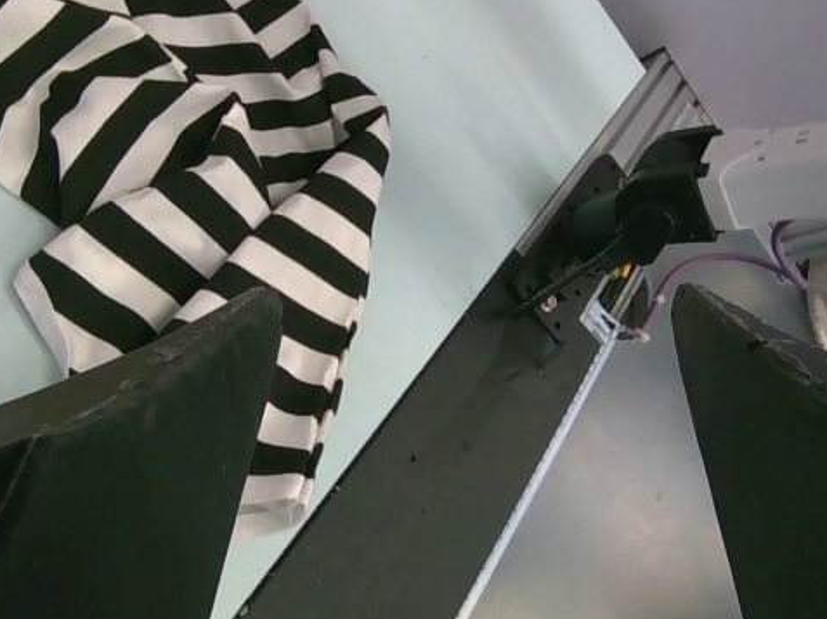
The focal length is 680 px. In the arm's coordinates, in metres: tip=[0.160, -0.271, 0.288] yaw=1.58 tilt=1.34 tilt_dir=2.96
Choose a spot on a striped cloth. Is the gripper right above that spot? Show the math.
Striped cloth: at (155, 94)
Where the gripper would land: (148, 414)
Gap right in the picture ≈ -0.033 m
Gap up in the picture ≈ 0.165 m
Picture right, in the arm's axes = (cos(yaw), sin(yaw)) = (cos(1.58), sin(1.58)) = (-0.009, 1.000)
Picture up, in the arm's axes = (-sin(yaw), cos(yaw)) = (-1.000, -0.009)
Move = gap right × picture right + gap up × picture up = -0.033 × (-0.009, 1.000) + 0.165 × (-1.000, -0.009) = (-0.165, -0.034) m
Goal = tip + move = (0.160, -0.271) + (-0.165, -0.034) = (-0.005, -0.305) m
Distance to move = √((-0.165)² + (-0.034)²) = 0.168 m
Lined up (within 0.02 m)? 0.168 ≥ 0.02, so no
